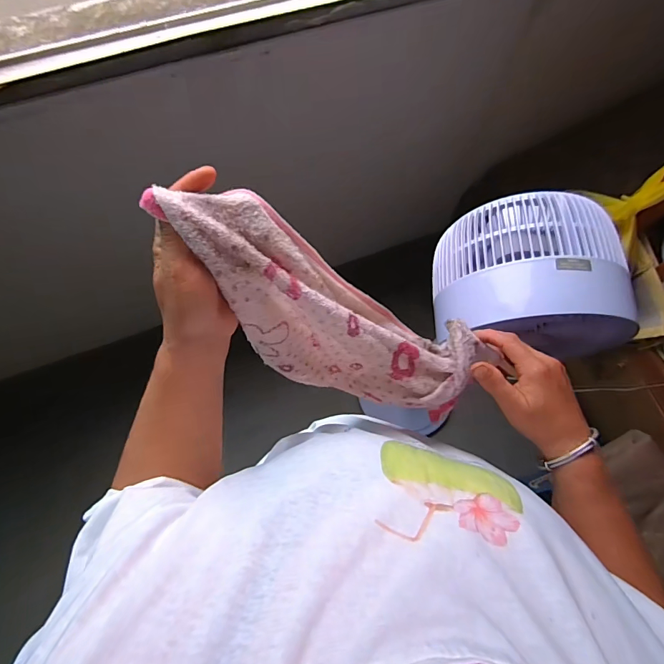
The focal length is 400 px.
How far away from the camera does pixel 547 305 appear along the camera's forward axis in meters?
0.517

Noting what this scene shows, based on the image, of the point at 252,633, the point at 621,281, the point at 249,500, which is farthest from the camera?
the point at 621,281

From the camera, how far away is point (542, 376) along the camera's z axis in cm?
38.1

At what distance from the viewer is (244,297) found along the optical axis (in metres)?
0.323

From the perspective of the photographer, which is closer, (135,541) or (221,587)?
(221,587)

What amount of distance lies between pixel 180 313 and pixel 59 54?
21.98 inches

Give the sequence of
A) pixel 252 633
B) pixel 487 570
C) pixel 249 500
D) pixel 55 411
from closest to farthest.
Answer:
pixel 252 633
pixel 487 570
pixel 249 500
pixel 55 411

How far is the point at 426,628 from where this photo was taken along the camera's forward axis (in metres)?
0.194

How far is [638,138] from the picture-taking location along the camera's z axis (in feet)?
3.173

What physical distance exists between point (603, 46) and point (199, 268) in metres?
1.105

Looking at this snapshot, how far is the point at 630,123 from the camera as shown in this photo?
3.157ft

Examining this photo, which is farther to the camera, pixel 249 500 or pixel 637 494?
pixel 637 494

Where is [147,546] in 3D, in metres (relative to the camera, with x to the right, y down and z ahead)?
(-0.111, 0.128, 0.240)

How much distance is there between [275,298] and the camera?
1.160ft

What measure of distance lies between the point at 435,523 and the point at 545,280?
0.394 meters

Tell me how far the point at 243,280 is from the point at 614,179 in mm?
1139

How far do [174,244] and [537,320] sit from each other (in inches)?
17.98

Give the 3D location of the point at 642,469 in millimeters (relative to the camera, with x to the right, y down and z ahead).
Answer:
(766, 338, 988)

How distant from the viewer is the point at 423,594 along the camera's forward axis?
212 millimetres

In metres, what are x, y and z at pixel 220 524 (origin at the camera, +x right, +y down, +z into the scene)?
(-0.070, 0.120, 0.251)

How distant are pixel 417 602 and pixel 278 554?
3.11 inches

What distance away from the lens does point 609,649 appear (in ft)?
0.690

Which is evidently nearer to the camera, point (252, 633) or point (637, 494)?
point (252, 633)
